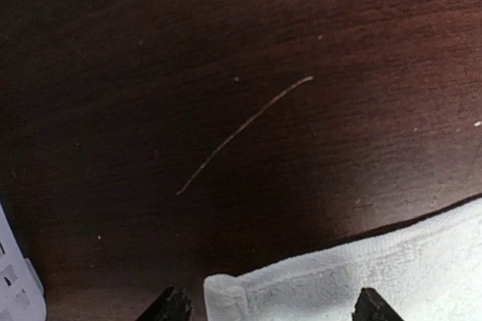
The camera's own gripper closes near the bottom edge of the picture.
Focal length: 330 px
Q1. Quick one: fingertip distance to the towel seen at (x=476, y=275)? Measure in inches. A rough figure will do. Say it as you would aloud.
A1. Three inches

